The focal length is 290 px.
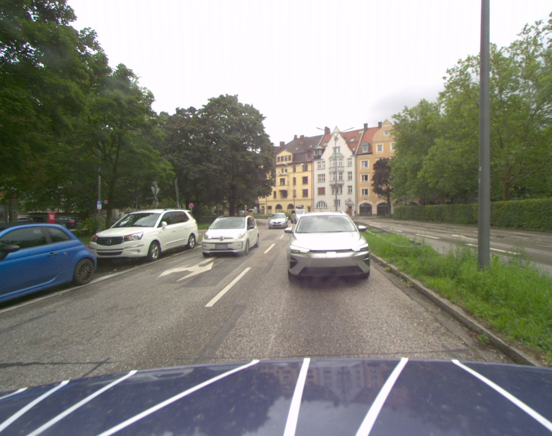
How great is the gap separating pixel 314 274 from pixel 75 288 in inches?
209

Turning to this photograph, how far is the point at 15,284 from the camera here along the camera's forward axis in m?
5.63

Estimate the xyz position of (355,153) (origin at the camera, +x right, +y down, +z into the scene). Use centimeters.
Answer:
(2059, -1637, 7144)

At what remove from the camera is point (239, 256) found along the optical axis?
10.4 m

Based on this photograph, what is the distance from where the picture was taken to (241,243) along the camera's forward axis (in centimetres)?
1037

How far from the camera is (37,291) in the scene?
6.11m

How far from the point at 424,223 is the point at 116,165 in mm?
27236

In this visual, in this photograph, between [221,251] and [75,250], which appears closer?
[75,250]

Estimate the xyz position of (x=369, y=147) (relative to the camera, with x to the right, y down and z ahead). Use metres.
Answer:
(23.72, -17.78, 69.80)

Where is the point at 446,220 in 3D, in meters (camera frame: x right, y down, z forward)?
(16.78, 0.19, 26.50)

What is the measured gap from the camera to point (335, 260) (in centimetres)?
541

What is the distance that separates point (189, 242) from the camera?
13040mm

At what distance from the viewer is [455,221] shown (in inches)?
976

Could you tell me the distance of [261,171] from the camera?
133 feet

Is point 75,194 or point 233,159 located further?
point 75,194

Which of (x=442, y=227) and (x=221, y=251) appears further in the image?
(x=442, y=227)

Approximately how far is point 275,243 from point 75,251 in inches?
380

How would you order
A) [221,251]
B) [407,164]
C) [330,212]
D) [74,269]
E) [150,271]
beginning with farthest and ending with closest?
[330,212]
[407,164]
[221,251]
[150,271]
[74,269]

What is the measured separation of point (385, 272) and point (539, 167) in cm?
2481

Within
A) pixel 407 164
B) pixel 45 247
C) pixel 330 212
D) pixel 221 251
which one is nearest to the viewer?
pixel 45 247

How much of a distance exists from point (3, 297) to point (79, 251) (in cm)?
191

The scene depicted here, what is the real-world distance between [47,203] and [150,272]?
37.5 meters

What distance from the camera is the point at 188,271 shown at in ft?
29.3
